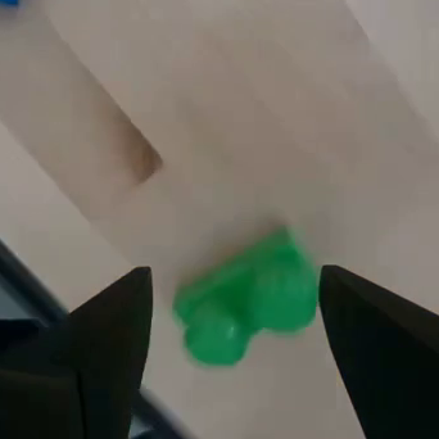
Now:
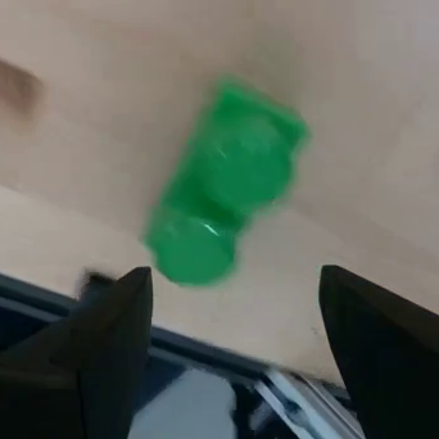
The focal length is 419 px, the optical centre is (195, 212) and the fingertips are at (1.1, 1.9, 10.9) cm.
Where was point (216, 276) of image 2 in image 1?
[223, 363]
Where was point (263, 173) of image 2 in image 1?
[294, 314]
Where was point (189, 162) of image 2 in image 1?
[232, 275]
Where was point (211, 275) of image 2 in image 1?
[220, 361]
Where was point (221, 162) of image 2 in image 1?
[270, 292]
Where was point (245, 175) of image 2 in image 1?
[281, 310]
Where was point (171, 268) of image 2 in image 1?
[196, 346]
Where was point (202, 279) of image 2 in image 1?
[213, 361]
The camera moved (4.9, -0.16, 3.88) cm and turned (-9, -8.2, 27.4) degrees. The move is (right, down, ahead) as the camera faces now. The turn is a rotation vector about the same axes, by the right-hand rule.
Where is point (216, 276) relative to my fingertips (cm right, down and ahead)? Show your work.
Same point in image 1: (223, 363)
Lens distortion: small
With the camera's turn undone = (223, 363) rotated by (9, 8.2, -27.4) degrees = (331, 255)
Disparity in x = 331 - 216 = 115 px
Pixels from centre = 331 - 195 = 136 px
Depth = (focal length · move right - pixels from centre · move ahead) / disparity = (419 · 4.9 - 136 · 3.88) / 115 = (2053.1 - 527.68) / 115 = 1525.42 / 115 = 13.3 cm
Right of the camera = (x - centre x) · depth / focal length = (216 - 195) · 13.3 / 419 = 0.7 cm
Down from the camera = (y - centre y) · depth / focal length = (276 - 212) · 13.3 / 419 = 2.0 cm
From the fingertips = (right, down, depth) - fingertips = (0.7, 2.0, 13.3) - (1.1, 1.9, 10.9) = (-0.4, 0.1, 2.4) cm
Between the fingers? no
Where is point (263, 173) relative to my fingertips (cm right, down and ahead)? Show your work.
Same point in image 1: (294, 314)
Lens distortion: small
With the camera's turn undone = (294, 314) rotated by (9, 8.2, -27.4) degrees = (378, 179)
Disparity in x = 378 - 263 = 115 px
Pixels from centre = 378 - 195 = 183 px
Depth = (focal length · move right - pixels from centre · move ahead) / disparity = (419 · 4.9 - 183 · 3.88) / 115 = (2053.1 - 710.04) / 115 = 1343.06 / 115 = 11.7 cm
Right of the camera = (x - centre x) · depth / focal length = (263 - 195) · 11.7 / 419 = 1.9 cm
Down from the camera = (y - centre y) · depth / focal length = (173 - 212) · 11.7 / 419 = -1.1 cm
From the fingertips = (right, down, depth) - fingertips = (1.9, -1.1, 11.7) - (1.1, 1.9, 10.9) = (0.8, -3.0, 0.8) cm
Between the fingers? no
